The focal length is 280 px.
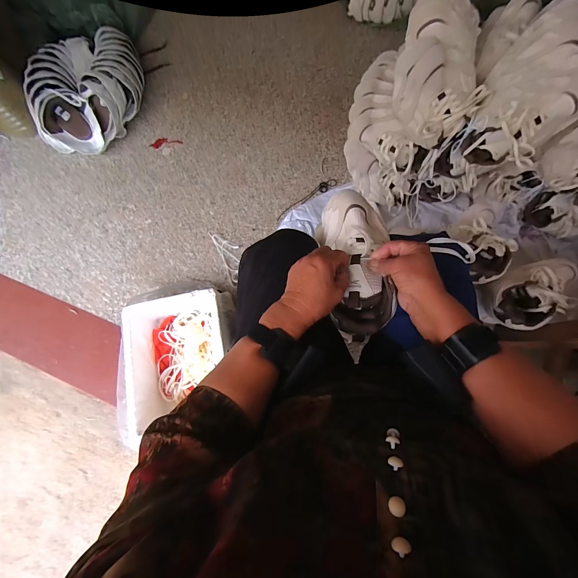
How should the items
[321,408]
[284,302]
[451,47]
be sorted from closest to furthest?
[321,408] < [284,302] < [451,47]

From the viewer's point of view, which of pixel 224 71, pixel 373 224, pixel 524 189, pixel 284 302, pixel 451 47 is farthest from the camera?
pixel 224 71

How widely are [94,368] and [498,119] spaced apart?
1232 millimetres

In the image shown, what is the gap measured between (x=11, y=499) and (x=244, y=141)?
4.555 feet

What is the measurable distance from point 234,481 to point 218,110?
1195 millimetres

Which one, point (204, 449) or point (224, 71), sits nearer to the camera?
point (204, 449)

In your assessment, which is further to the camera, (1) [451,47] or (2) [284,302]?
(1) [451,47]

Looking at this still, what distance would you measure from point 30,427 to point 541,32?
5.472 ft

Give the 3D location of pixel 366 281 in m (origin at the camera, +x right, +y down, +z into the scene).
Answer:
(0.112, -0.011, 0.397)

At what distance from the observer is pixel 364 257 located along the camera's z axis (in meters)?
0.405

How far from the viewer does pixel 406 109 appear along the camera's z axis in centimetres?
61.9

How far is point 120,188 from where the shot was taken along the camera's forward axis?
3.238ft

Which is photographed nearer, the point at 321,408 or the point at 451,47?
the point at 321,408

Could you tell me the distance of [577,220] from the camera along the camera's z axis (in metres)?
0.682

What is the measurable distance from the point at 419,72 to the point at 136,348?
0.903 m

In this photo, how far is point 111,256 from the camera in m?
0.931

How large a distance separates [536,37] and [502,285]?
0.491 metres

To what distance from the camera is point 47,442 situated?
0.869 meters

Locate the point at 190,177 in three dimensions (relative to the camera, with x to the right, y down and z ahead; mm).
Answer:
(-349, -398, 986)

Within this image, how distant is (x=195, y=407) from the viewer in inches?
11.19

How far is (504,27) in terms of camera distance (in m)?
0.614

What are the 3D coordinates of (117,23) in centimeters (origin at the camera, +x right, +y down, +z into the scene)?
(-64.9, -100.6, 105.1)

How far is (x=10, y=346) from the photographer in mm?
879
